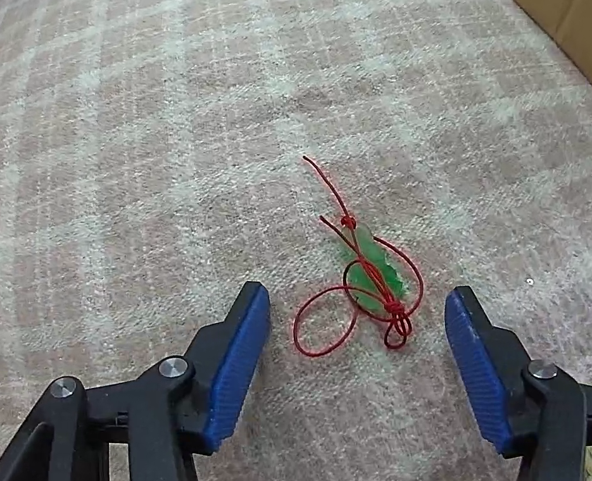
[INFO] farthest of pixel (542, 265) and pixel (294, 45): pixel (294, 45)
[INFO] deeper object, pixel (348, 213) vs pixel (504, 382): pixel (348, 213)
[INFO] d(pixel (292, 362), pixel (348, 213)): 6 cm
